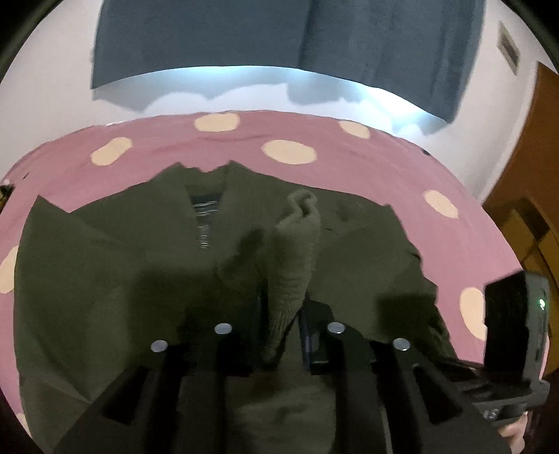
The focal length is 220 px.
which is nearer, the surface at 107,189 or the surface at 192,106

the surface at 107,189

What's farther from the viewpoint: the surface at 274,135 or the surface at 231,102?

the surface at 231,102

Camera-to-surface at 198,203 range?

24.6 cm

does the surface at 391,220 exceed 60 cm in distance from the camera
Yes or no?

no

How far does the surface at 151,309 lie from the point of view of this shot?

14.6 cm

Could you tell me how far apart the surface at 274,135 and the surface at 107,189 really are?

32.6 cm

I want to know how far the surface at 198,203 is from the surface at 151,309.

14.1 cm

